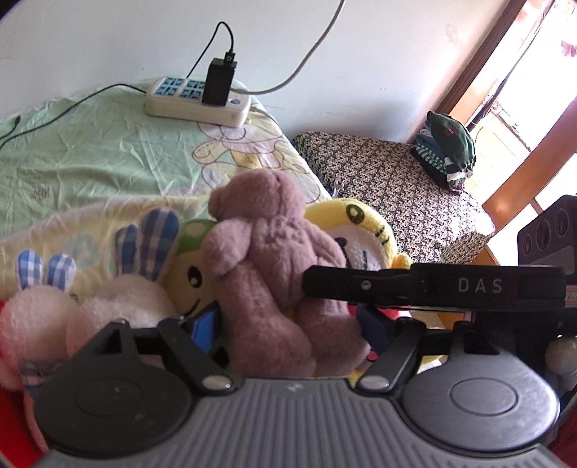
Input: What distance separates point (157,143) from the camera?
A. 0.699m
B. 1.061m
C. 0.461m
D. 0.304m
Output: D
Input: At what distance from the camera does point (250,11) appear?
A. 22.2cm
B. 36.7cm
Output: B
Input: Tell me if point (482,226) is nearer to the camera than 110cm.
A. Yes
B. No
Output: A
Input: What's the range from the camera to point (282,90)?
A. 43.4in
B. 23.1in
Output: B
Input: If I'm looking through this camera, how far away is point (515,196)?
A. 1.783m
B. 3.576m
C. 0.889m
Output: C
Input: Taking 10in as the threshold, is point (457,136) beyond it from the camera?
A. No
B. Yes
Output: B
